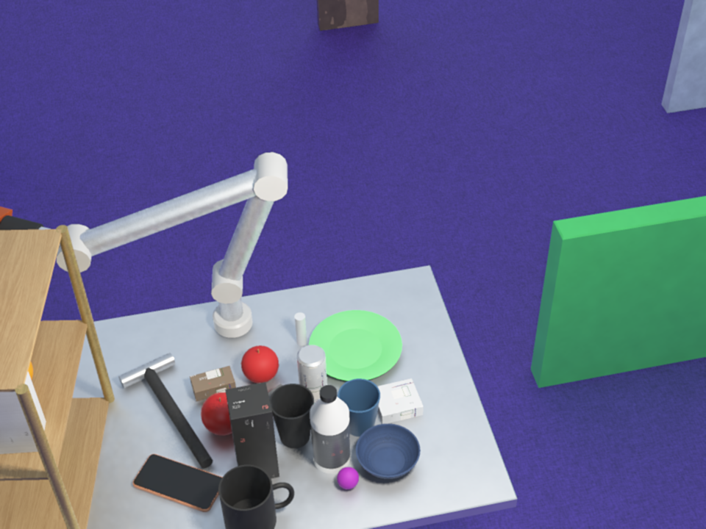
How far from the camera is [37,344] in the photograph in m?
1.94

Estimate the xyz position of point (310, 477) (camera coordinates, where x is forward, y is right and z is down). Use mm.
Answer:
(2010, -77, 387)

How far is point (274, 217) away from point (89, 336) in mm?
1909

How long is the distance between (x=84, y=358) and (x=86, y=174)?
6.414 ft

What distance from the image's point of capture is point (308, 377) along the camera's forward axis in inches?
80.58

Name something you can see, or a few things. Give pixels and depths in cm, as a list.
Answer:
- box (398, 402): 209.1 cm
- bowl (387, 450): 204.3 cm

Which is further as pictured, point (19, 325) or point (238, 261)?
point (238, 261)

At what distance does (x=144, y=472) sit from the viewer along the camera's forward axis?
6.607 ft

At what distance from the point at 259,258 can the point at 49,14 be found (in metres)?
1.82

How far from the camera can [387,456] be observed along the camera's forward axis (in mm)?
2033

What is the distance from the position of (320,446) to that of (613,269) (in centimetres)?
132.9

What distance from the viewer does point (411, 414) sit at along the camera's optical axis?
6.863ft

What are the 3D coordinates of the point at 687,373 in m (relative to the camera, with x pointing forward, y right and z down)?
(3.348, 1.015, 0.331)

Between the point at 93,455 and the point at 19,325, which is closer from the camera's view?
the point at 19,325

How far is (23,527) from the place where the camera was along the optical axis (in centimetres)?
193.9

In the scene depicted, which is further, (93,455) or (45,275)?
(93,455)

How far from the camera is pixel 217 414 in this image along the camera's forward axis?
2029 mm

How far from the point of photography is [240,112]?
4.30m
